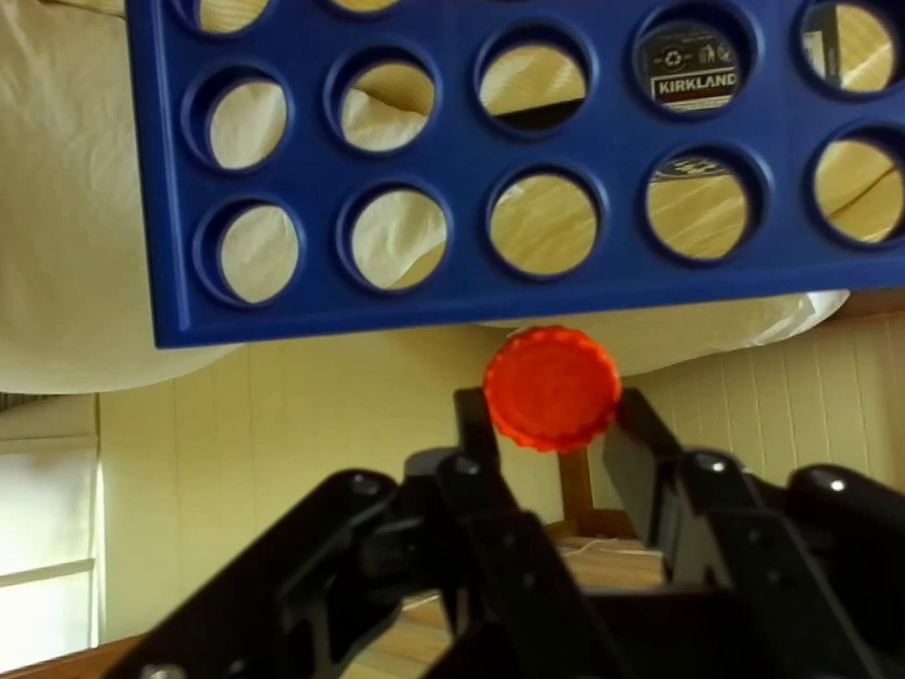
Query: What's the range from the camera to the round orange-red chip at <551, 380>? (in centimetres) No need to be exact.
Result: 16 centimetres
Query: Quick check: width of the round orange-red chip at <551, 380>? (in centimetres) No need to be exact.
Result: 3 centimetres
